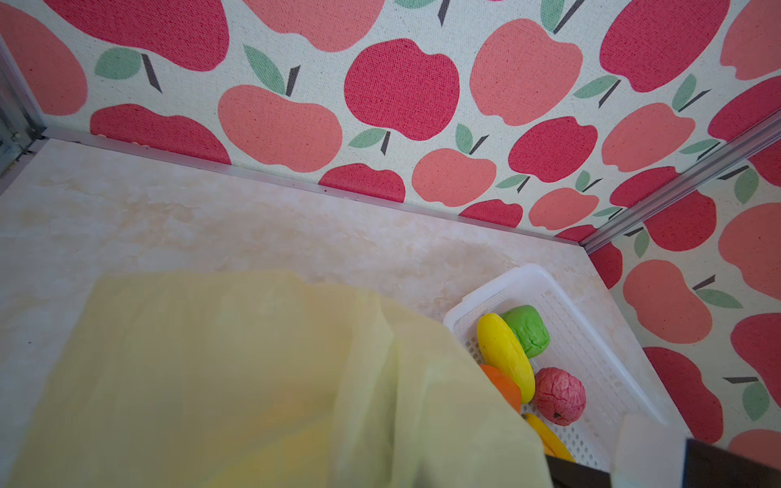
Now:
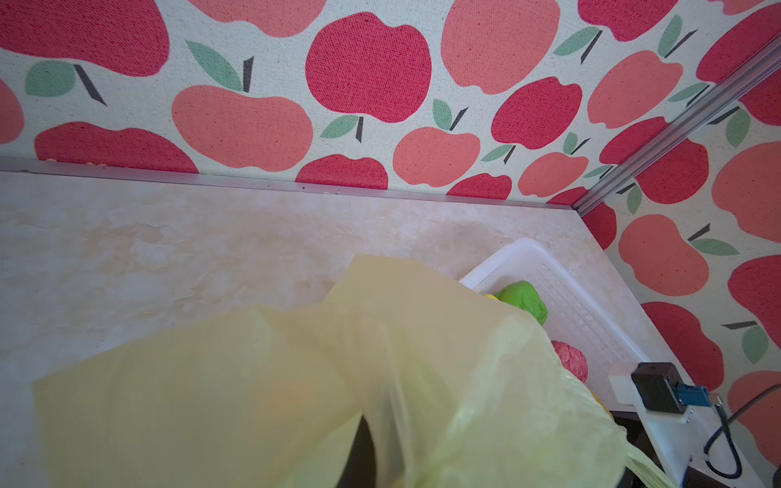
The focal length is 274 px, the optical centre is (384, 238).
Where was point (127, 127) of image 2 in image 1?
[176, 114]
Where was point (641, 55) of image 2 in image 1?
[656, 106]
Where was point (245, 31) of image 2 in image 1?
[296, 42]
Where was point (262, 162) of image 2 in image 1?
[291, 161]
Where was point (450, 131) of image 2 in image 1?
[470, 155]
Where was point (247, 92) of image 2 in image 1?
[288, 96]
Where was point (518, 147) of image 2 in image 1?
[532, 178]
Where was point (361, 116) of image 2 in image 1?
[389, 131]
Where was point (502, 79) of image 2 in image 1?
[523, 113]
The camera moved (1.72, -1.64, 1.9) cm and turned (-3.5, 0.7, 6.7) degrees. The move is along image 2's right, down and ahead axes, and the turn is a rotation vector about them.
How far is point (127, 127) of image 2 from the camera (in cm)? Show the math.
In image 1: (176, 114)
Lens distortion: small, but non-square pixels can throw off triangulation
Depth: about 37.1 cm
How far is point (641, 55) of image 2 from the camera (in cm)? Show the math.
In image 1: (656, 106)
Lens distortion: small, but non-square pixels can throw off triangulation
Depth: about 47.2 cm
